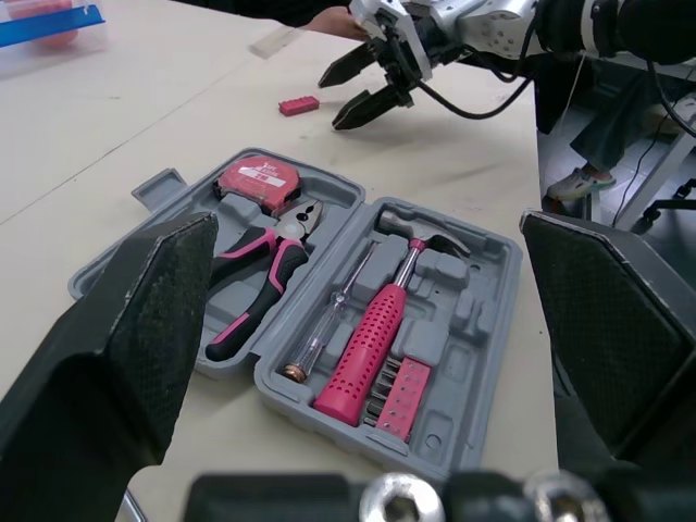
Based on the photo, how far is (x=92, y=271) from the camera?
268 mm

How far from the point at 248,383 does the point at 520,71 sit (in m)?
0.378

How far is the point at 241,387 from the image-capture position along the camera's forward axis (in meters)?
0.233

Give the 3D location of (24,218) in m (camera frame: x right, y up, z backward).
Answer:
(-0.246, 0.030, -0.321)

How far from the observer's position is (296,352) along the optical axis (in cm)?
24.0

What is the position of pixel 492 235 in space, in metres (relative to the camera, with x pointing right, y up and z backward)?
(0.111, 0.017, -0.331)

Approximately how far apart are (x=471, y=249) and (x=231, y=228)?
184mm

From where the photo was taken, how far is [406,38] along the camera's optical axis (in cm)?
39.8

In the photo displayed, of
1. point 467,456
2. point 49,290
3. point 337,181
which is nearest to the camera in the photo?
point 467,456

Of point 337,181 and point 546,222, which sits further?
point 337,181

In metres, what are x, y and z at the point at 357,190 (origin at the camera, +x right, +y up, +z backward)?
(0.007, 0.056, -0.360)

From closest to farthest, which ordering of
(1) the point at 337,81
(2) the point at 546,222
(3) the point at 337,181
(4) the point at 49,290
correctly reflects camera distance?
1. (2) the point at 546,222
2. (4) the point at 49,290
3. (3) the point at 337,181
4. (1) the point at 337,81

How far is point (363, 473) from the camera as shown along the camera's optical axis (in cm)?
20.6

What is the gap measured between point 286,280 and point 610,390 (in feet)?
0.735

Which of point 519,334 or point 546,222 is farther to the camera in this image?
point 519,334

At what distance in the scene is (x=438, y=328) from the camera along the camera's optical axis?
25.4 centimetres

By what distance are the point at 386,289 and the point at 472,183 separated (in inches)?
7.87

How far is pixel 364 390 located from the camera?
0.728 feet

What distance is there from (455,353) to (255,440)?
0.407ft

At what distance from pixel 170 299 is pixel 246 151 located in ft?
1.067

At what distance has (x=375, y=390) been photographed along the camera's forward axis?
227 mm

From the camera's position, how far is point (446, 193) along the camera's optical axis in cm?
40.6
